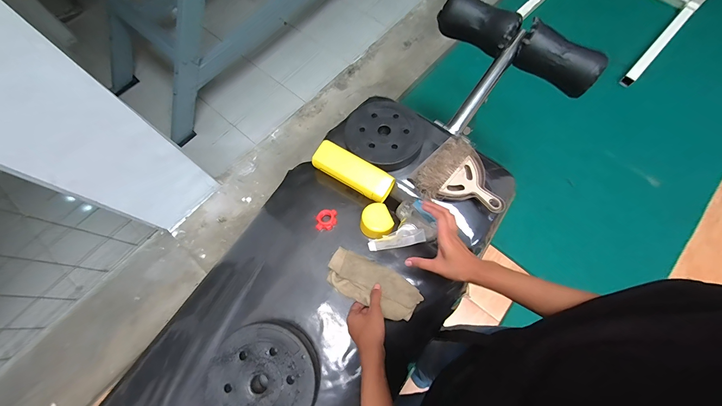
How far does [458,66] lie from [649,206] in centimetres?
103.4

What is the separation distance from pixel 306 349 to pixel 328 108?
1.156 metres

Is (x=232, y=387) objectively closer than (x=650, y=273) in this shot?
Yes

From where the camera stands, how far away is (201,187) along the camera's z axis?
4.035 ft

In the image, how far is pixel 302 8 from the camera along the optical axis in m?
2.014

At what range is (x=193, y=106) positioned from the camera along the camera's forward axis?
5.453 feet

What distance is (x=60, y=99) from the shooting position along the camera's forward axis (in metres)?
0.735

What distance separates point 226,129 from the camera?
1.731 metres

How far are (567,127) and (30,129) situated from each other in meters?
1.755

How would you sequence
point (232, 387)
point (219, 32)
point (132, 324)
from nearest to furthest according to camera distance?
1. point (232, 387)
2. point (132, 324)
3. point (219, 32)

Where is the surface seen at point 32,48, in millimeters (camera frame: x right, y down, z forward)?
(-682, -321, 630)

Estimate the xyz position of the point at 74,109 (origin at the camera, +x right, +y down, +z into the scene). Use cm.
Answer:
(-72.4, -23.7, 76.8)

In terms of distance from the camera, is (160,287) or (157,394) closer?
(157,394)

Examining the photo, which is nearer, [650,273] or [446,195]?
[446,195]

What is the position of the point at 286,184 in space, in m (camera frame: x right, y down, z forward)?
(-0.167, -0.042, 0.679)

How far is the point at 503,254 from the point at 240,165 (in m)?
1.196

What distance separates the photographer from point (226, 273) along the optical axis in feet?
2.086

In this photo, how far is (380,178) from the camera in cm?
64.4

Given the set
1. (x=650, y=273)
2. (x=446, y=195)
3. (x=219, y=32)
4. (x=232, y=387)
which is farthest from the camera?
(x=219, y=32)

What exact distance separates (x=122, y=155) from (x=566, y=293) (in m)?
1.158

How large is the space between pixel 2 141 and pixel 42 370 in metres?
0.924

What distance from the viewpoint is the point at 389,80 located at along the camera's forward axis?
5.003 ft

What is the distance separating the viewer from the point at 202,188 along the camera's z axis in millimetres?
1238
